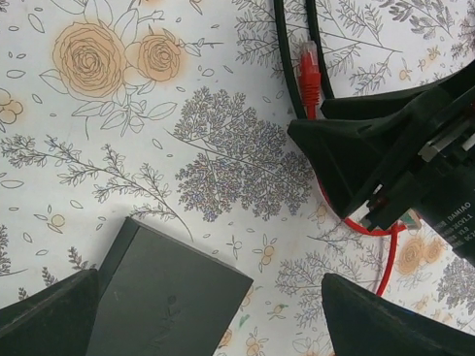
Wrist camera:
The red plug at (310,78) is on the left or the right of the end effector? Pretty sure it's right.
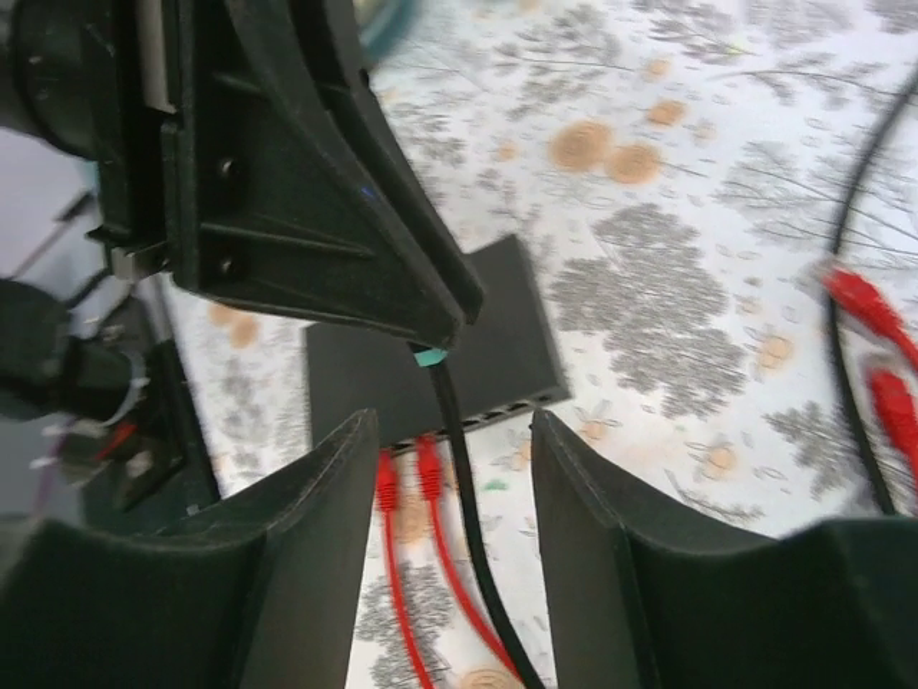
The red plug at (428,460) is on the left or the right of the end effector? Pretty sure it's left.
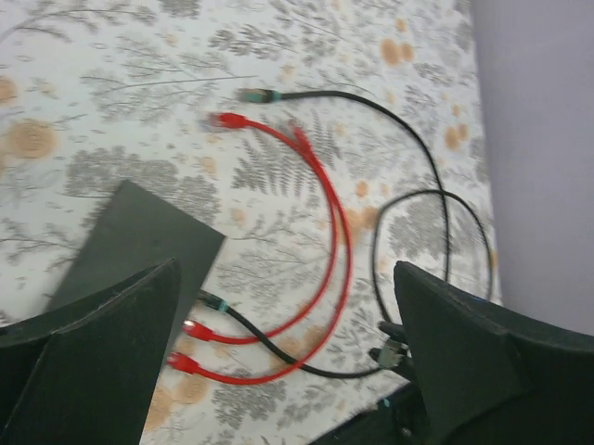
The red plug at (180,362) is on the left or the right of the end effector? Pretty sure it's left.
